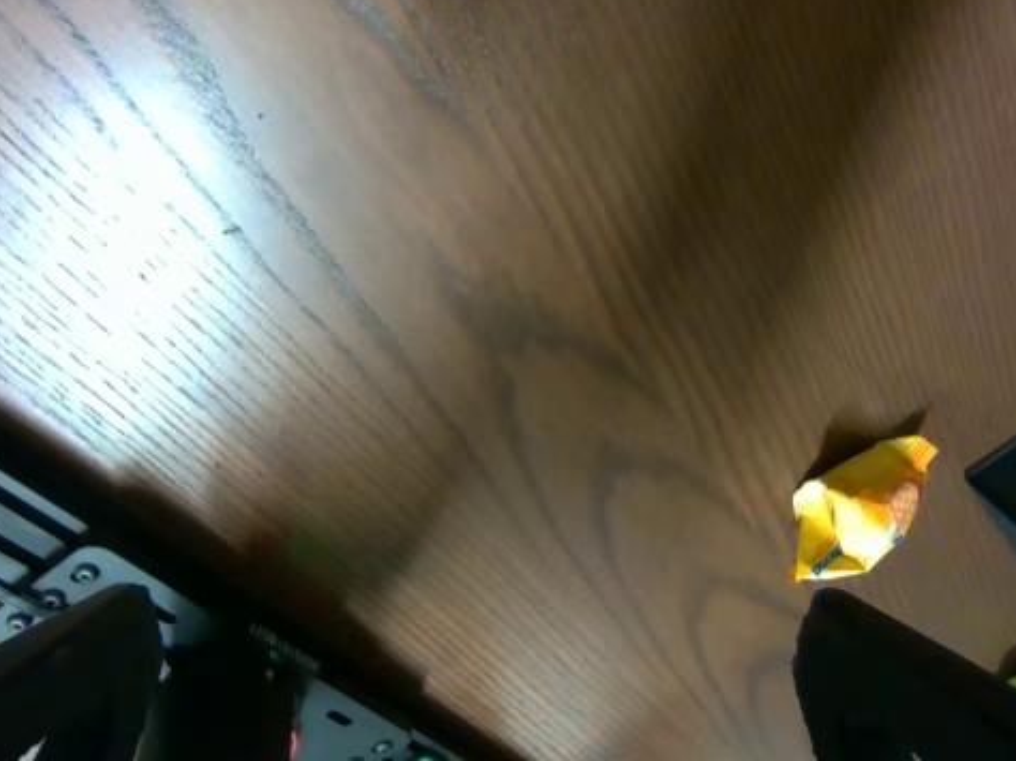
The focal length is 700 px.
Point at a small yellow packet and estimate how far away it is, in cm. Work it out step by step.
Location: (856, 504)
Endpoints: (838, 467), (884, 552)
Size in the image = √((884 − 838)² + (552 − 467)²) = 97 px
Physical size ≈ 4.4 cm
Distance from the camera = focal length × physical size / size in the image = 700 × 4.4 / 97 = 31.8 cm
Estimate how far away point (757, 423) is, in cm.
32.1
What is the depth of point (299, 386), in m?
0.270
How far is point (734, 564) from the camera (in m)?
0.373
